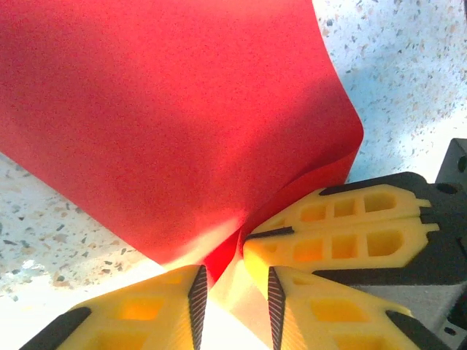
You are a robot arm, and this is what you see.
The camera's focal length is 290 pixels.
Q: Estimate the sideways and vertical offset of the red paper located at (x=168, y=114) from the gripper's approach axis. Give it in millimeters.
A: 22 millimeters left, 50 millimeters up
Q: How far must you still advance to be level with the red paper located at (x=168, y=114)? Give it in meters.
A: approx. 0.018 meters
